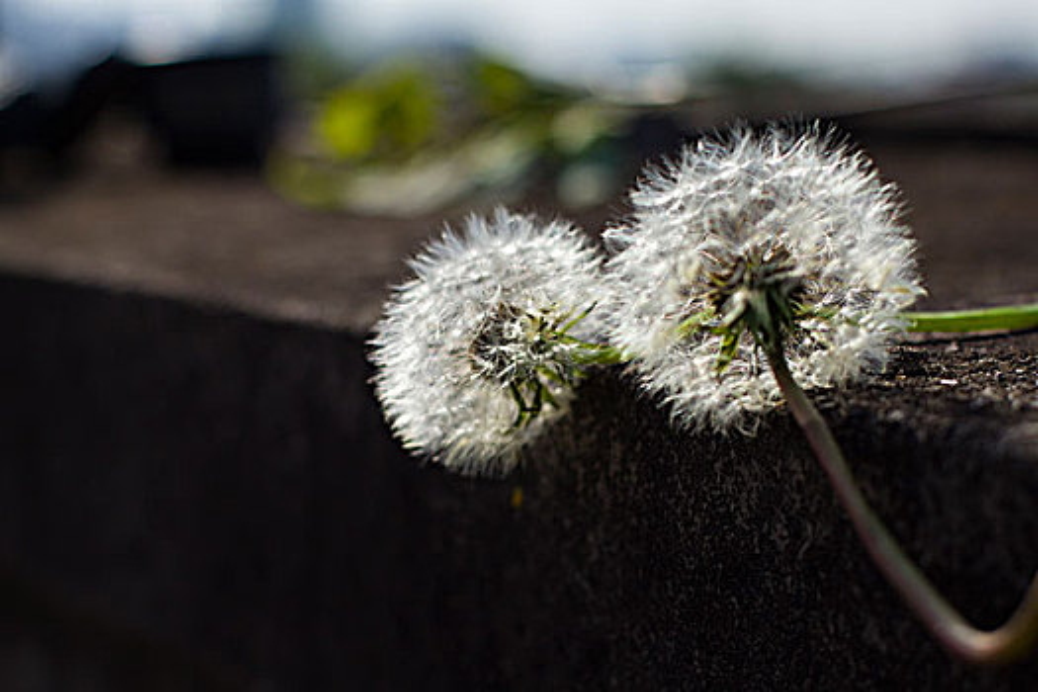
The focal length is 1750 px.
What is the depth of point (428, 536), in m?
0.28
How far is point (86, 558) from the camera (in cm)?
35.3
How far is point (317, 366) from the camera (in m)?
0.29
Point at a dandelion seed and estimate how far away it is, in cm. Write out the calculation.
Position in the image: (770, 258)
Endpoints: (623, 348), (892, 186)
Size in the image = √((892 − 623)² + (348 − 186)²) = 314 px
Physical size ≈ 4.3 cm
Distance = focal length × physical size ÷ size in the image = 1750 × 4.3 ÷ 314 = 24.0 cm
